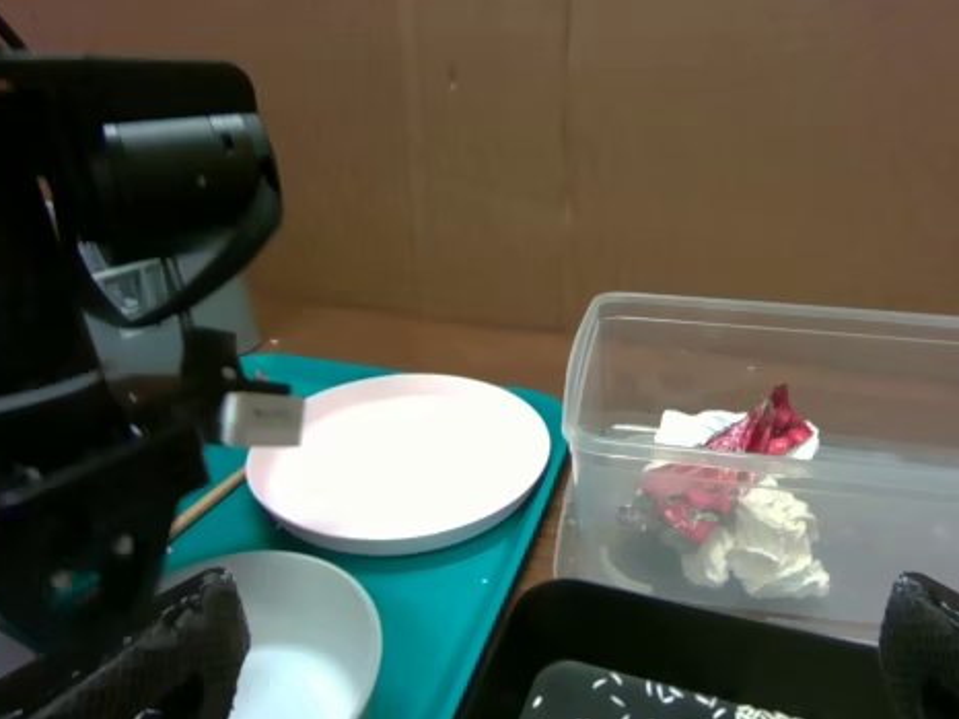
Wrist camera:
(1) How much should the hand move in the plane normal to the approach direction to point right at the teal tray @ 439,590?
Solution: Move the gripper 6.3 cm left and 17.6 cm down.
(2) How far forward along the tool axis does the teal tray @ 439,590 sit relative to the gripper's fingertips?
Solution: Roughly 18.8 cm ahead of the tips.
